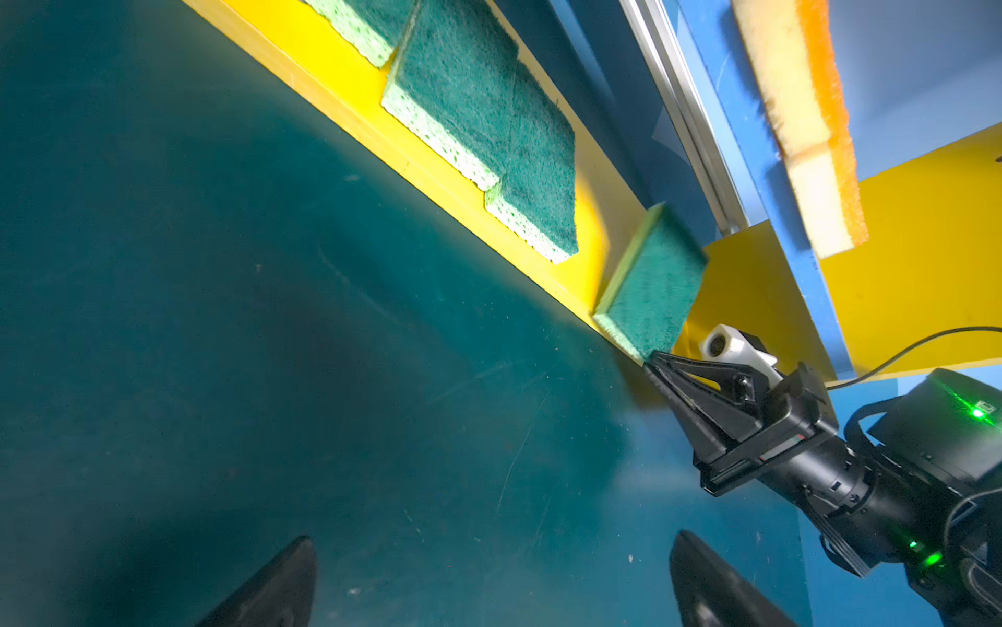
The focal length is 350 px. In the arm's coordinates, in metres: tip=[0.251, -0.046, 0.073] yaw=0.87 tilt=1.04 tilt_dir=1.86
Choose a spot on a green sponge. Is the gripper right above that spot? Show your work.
Green sponge: pixel (648, 297)
Where the gripper would land: (375, 530)
Gap right in the picture ≈ 0.201 m
Gap up in the picture ≈ 0.149 m
Picture right, in the arm's axes = (cos(yaw), sin(yaw)) = (cos(0.87), sin(0.87)) = (0.645, 0.764)
Picture up, in the arm's axes = (-sin(yaw), cos(yaw)) = (-0.764, 0.645)
Move = gap right · picture right + gap up · picture up = 0.201 · (0.645, 0.764) + 0.149 · (-0.764, 0.645) = (0.016, 0.250) m
New position = tip + move = (0.251, -0.046) + (0.016, 0.250) = (0.267, 0.204) m
Distance to move = √(0.016² + 0.250²) = 0.251 m
Lined up (within 0.02 m)? 0.251 ≥ 0.02, so no
